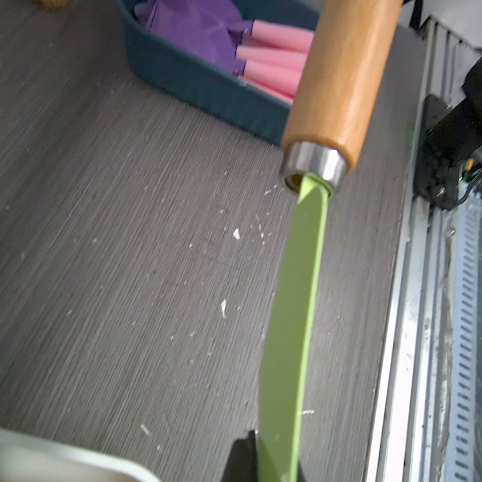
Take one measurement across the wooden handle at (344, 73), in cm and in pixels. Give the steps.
True size ≈ 2.1 cm
Edge pixels: (306, 63), (379, 83)
Size in the image = √((379 − 306)² + (83 − 63)²) = 76 px
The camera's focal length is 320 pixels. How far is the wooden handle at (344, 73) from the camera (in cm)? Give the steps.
Depth = focal length × true size ÷ size in the image = 320 × 2.1 ÷ 76 = 8.8 cm
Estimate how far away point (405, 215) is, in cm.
42.5
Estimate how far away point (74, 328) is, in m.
0.256
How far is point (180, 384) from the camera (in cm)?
26.9
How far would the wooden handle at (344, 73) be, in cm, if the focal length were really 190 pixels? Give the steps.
Depth = focal length × true size ÷ size in the image = 190 × 2.1 ÷ 76 = 5.2 cm
